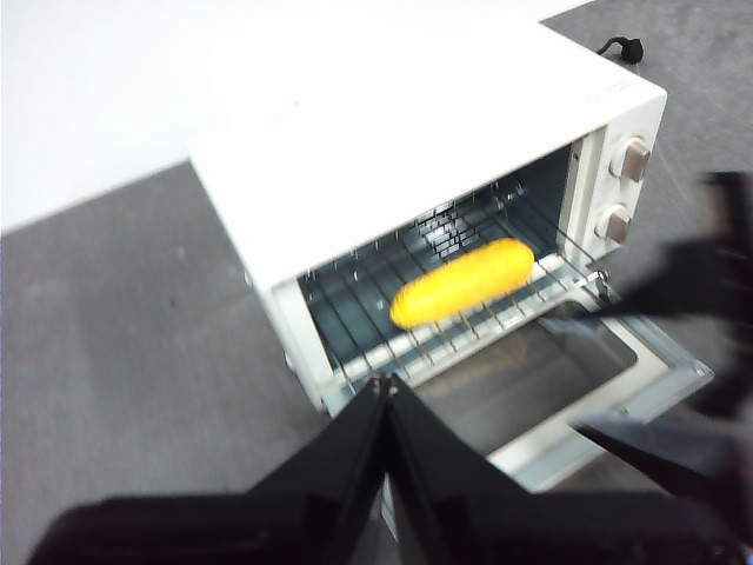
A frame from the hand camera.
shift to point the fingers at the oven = Left: 26 millimeters and up: 26 millimeters.
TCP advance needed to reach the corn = 314 millimeters.
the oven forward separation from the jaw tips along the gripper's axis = 344 millimeters.
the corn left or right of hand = Right.
